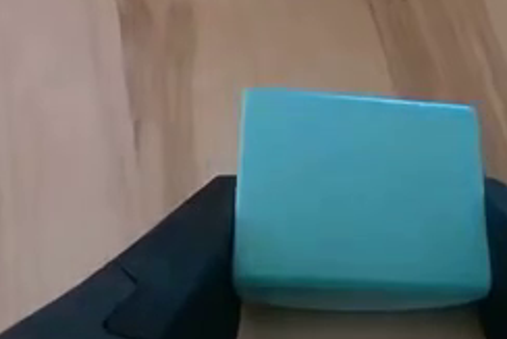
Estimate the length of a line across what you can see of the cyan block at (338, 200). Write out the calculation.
Real size ≈ 3.5 cm
Opposite edges: (235, 197), (484, 206)
Size in pixels = √((484 − 235)² + (206 − 197)²) = 249 px
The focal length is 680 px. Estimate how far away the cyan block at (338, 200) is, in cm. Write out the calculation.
Distance from the camera = focal length × real size ÷ size in pixels = 680 × 3.5 ÷ 249 = 9.6 cm
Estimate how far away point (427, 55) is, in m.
0.127
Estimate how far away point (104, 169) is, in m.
0.113
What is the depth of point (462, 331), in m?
0.105
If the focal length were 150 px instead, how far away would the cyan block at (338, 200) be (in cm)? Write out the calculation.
Distance from the camera = focal length × real size ÷ size in pixels = 150 × 3.5 ÷ 249 = 2.1 cm
